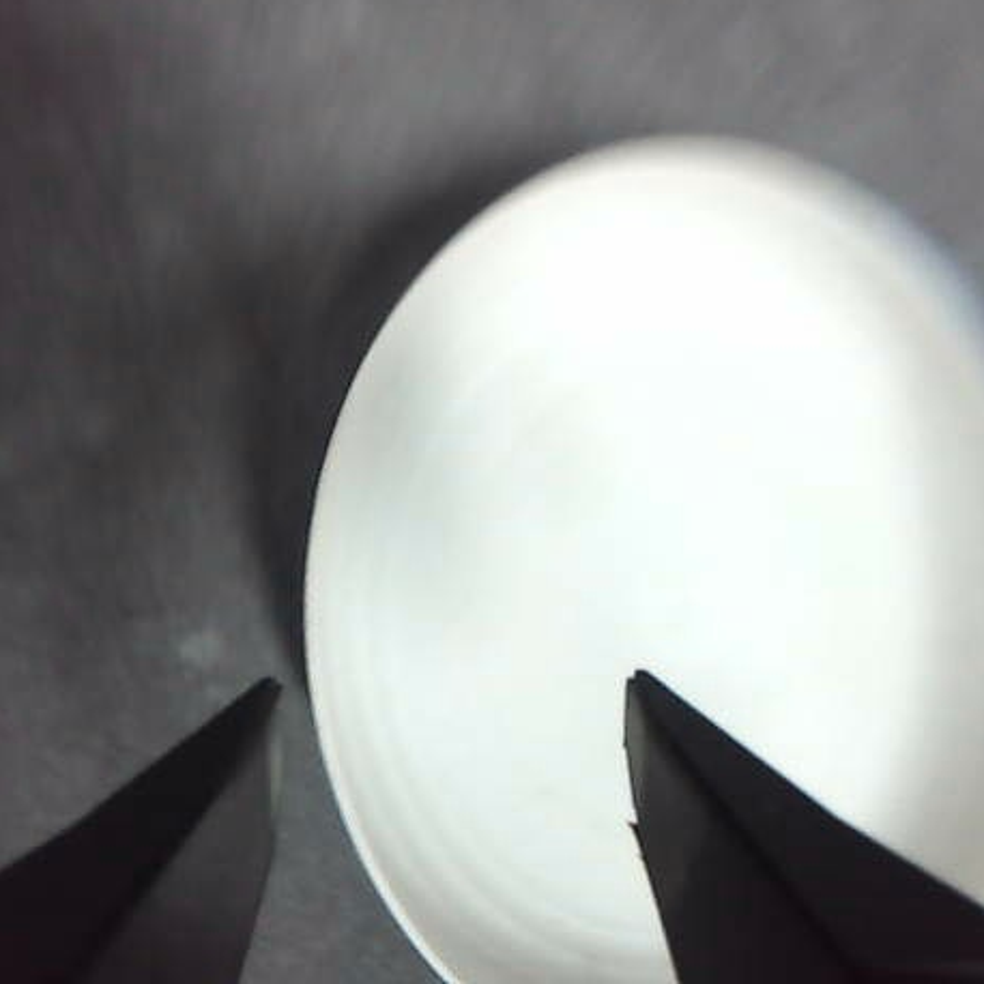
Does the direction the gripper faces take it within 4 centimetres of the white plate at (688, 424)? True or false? False.
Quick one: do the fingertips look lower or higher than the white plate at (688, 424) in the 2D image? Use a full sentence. In the 2D image, the fingertips appear lower than the white plate at (688, 424).
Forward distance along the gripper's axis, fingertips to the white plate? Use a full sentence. In the gripper's forward direction, the gap from the tips to the white plate measures 14.0 centimetres.
